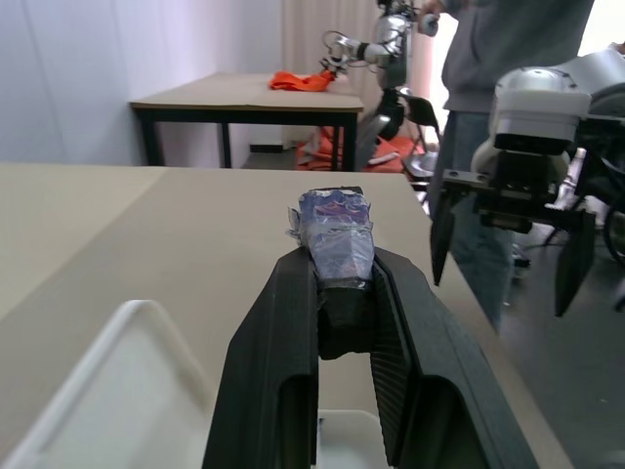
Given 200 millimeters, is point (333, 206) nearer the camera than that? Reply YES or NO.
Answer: YES
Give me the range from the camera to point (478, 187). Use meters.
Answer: In this image, the depth of point (478, 187) is roughly 0.277 meters.
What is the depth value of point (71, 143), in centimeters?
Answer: Point (71, 143) has a depth from the camera of 91.1 centimeters.
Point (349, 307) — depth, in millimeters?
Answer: The camera sees point (349, 307) at a depth of 80 millimeters.
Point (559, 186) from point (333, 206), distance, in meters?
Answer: The estimated distance from point (333, 206) to point (559, 186) is 0.229 meters.
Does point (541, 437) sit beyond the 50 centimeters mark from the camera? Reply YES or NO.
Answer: NO
